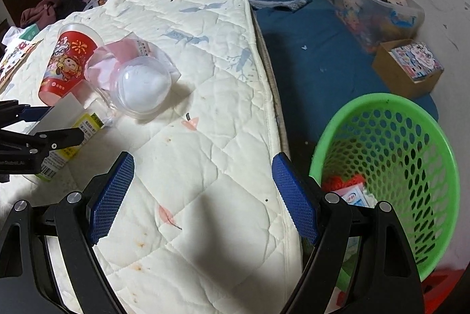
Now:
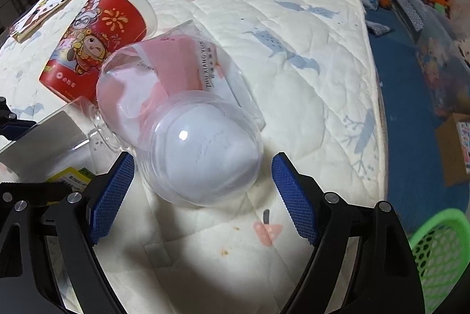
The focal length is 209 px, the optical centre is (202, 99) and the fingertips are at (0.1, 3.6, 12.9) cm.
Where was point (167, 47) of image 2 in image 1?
[119, 45]
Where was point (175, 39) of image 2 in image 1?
[122, 41]
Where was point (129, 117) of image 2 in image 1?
[104, 82]
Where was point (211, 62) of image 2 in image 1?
[145, 50]
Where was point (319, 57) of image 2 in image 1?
[208, 33]
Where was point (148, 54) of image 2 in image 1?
[110, 49]
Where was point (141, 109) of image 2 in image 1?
[110, 76]
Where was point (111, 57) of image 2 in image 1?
[88, 60]
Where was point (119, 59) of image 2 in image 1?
[95, 57]
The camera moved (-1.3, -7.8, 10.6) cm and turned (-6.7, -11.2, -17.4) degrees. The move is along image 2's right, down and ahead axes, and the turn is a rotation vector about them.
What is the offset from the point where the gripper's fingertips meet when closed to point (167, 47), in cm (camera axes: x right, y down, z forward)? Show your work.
In image 1: (119, 45)
Lens distortion: too large to triangulate
Estimated depth ≈ 13.1 cm
Right of the camera ≈ -2.3 cm
Down from the camera ≈ -3.4 cm
Offset = (right, down, depth) - fingertips = (-2.3, -3.4, 13.1) - (0.1, 3.6, 12.9) = (-2.4, -7.0, 0.2) cm
Would closing now pinch that exact spot? no
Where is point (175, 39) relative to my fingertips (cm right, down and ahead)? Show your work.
In image 1: (122, 41)
Lens distortion: too large to triangulate
Estimated depth ≈ 13.7 cm
Right of the camera ≈ -1.9 cm
Down from the camera ≈ -4.1 cm
Offset = (right, down, depth) - fingertips = (-1.9, -4.1, 13.7) - (0.1, 3.6, 12.9) = (-2.0, -7.7, 0.8) cm
Would closing now pinch that exact spot? no
